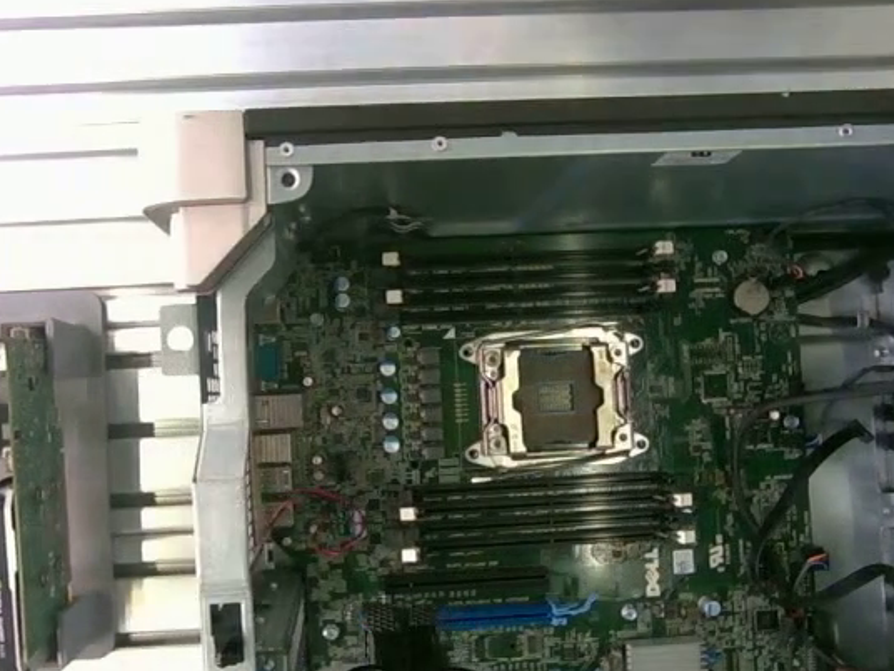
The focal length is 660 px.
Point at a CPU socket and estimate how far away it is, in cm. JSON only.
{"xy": [556, 389], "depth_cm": 36.1}
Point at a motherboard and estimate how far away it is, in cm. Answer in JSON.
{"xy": [496, 418], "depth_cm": 35.6}
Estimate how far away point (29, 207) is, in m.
0.377
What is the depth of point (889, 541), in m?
0.375
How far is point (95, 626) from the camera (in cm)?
36.3
